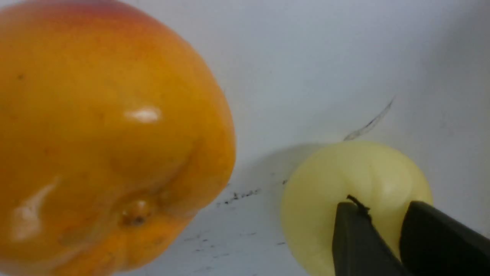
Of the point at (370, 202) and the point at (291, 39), the point at (370, 202) is higher.
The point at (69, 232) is 67 millimetres above the work surface.
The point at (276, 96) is 0 millimetres above the work surface.
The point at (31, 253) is 70 millimetres above the work surface.
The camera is 144 millimetres above the work surface.
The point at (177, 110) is 60 millimetres above the work surface.
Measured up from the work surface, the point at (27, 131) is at 73 millimetres.
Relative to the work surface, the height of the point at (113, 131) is 69 millimetres.
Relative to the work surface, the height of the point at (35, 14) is 62 millimetres.
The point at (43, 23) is 64 millimetres above the work surface.
